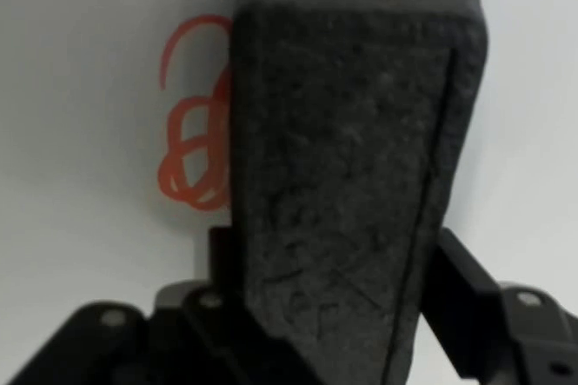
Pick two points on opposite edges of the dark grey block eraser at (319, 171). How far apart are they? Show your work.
Physical size ≈ 4.8 cm
Opposite edges: (229, 156), (449, 194)
Apparent size = √((449 - 229)² + (194 - 156)²) = 223 px
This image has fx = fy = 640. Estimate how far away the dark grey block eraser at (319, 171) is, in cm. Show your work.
Distance = focal length × physical size / apparent size = 640 × 4.8 / 223 = 13.8 cm
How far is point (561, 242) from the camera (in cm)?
17.2
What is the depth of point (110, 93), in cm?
15.8
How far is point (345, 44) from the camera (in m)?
0.12
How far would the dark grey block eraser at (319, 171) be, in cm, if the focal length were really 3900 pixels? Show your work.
Distance = focal length × physical size / apparent size = 3900 × 4.8 / 223 = 83.9 cm
